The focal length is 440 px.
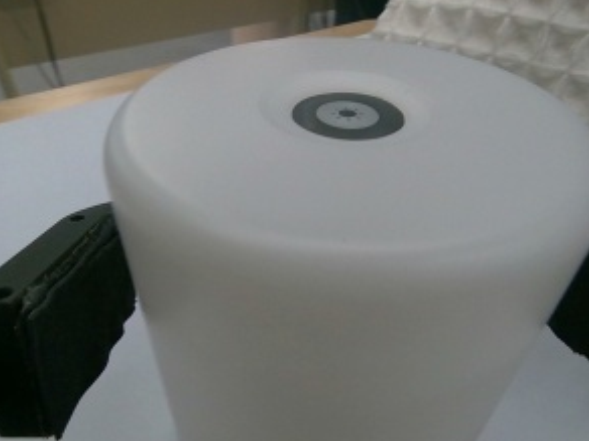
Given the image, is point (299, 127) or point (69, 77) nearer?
point (299, 127)

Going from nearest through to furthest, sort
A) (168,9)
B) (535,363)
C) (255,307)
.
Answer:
(255,307) < (535,363) < (168,9)

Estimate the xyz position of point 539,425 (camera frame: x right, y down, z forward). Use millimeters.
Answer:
(88, 74, 159)

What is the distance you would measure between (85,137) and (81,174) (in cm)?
5.0

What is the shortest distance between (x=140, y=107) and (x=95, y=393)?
139mm

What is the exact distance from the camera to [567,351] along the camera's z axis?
0.600 feet

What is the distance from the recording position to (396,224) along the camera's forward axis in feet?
0.154

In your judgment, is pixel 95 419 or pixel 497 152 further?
pixel 95 419

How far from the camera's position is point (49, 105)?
38.3 cm

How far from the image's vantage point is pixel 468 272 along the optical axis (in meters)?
0.046

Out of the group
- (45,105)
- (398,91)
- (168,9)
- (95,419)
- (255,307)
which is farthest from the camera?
(168,9)

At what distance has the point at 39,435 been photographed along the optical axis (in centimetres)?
6.9

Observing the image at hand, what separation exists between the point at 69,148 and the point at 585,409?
0.320m

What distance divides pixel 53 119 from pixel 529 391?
35.1cm

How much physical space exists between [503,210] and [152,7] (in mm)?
1700

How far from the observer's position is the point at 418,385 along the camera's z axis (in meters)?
0.056

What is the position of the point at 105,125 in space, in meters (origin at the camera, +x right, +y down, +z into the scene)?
(-0.143, -0.072, 0.327)

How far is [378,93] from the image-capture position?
70mm

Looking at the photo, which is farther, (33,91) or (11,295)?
(33,91)

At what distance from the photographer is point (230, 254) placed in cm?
4.6

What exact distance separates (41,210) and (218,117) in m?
0.229

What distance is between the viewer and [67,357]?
0.071 m

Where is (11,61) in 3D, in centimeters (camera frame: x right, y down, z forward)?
(-89.4, -50.3, 134.6)
